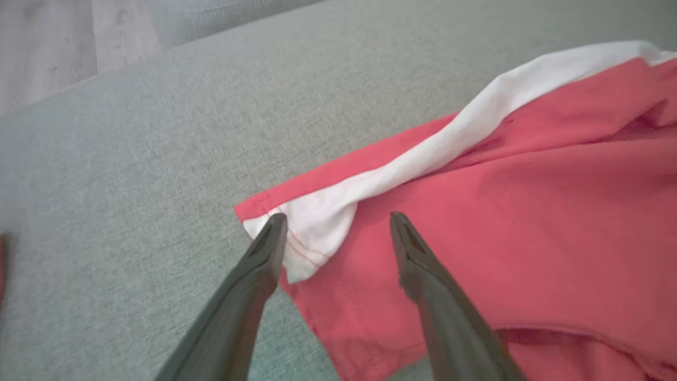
> distance from camera to the spot at pixel (x=144, y=115)?
A) 7 inches B) 4 inches
A
> From where this photo was taken, how far away is the spot at pixel (x=133, y=299)?
A) 3 inches B) 5 inches
B
> What distance is there between the spot at pixel (x=365, y=109) and the spot at pixel (x=144, y=115)?
A) 47 inches B) 12 inches C) 24 inches D) 6 inches
D
> Can you tell me which is farther away, the spot at pixel (x=117, y=136) or the spot at pixel (x=127, y=266)?
A) the spot at pixel (x=117, y=136) B) the spot at pixel (x=127, y=266)
A
